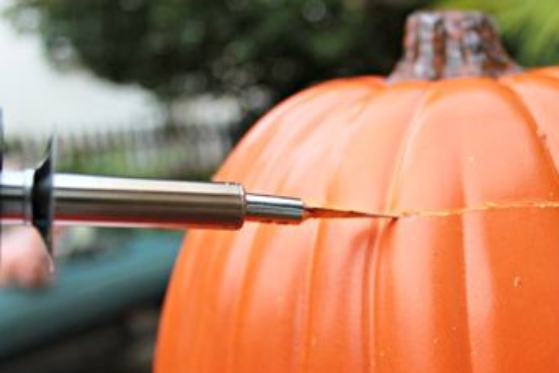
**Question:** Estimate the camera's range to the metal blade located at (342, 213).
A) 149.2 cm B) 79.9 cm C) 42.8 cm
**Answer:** C

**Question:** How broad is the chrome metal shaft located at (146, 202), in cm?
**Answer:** 1.2 cm.

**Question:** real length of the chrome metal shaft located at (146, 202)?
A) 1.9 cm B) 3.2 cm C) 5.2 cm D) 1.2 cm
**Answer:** C

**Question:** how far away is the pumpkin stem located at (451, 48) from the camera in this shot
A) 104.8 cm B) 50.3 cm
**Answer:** B

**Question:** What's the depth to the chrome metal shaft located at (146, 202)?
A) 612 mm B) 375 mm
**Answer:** B

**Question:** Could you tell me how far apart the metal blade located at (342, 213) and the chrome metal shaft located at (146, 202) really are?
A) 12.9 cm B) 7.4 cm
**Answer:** B

